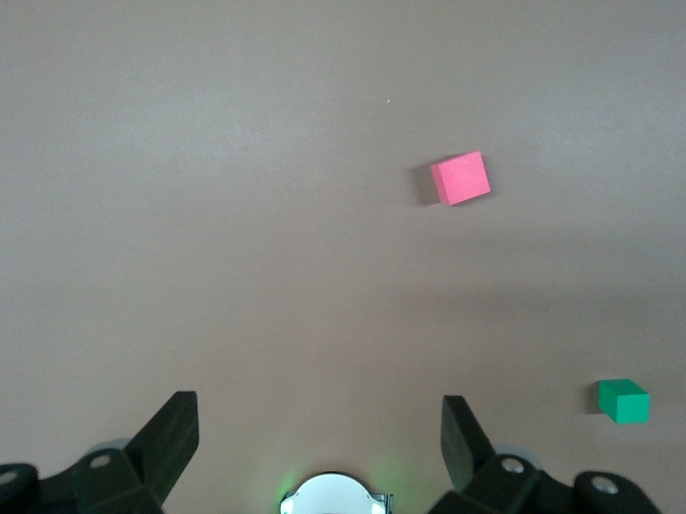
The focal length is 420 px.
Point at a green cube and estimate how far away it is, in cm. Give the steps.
Position in the image: (623, 401)
Opposite edges: (623, 379), (623, 423)
Apparent size = 423 - 379 = 44 px
Actual size ≈ 6.9 cm
Depth = focal length × actual size / apparent size = 420 × 6.9 / 44 = 65.9 cm
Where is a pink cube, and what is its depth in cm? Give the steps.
Position in the image: (461, 179)
Opposite edges: (436, 186), (485, 171)
Apparent size = √((485 - 436)² + (186 - 171)²) = 51 px
Actual size ≈ 7.0 cm
Depth = focal length × actual size / apparent size = 420 × 7.0 / 51 = 57.6 cm
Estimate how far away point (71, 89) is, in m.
0.62
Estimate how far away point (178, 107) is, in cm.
61.9
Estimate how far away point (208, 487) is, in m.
0.75
